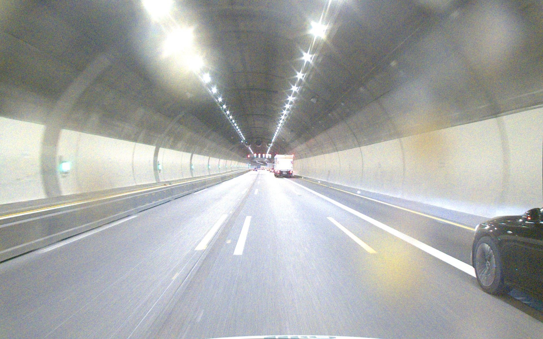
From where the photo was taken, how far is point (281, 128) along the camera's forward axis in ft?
227

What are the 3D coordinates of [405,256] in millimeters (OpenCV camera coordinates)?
(2297, 1523, 8095)

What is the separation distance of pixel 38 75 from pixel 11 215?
5.49m

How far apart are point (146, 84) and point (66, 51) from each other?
9.85 meters

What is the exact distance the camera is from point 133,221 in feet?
41.0

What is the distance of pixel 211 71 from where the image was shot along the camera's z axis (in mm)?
31419

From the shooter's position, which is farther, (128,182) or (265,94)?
(265,94)

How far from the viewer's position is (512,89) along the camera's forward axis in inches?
493

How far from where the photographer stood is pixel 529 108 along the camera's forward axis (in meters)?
12.2

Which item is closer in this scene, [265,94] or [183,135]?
[265,94]

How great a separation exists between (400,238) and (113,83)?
17867mm

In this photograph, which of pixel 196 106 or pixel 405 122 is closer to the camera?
pixel 405 122

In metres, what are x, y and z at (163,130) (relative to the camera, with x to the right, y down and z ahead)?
(-9.66, -2.91, 39.06)

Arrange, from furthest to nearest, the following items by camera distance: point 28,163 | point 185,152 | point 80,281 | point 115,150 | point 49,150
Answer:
point 185,152
point 115,150
point 49,150
point 28,163
point 80,281

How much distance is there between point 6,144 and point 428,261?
51.2 feet

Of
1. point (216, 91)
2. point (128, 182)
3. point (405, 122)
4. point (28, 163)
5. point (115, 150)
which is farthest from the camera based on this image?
point (216, 91)

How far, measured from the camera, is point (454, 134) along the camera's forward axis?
17300 mm

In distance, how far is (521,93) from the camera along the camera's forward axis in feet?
40.4

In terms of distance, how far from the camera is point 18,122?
680 inches

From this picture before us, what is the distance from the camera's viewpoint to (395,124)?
933 inches

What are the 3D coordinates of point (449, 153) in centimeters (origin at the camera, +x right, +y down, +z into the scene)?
(685, -51, 1799)

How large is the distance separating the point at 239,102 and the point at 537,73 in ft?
128

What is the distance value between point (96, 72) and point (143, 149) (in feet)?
49.7
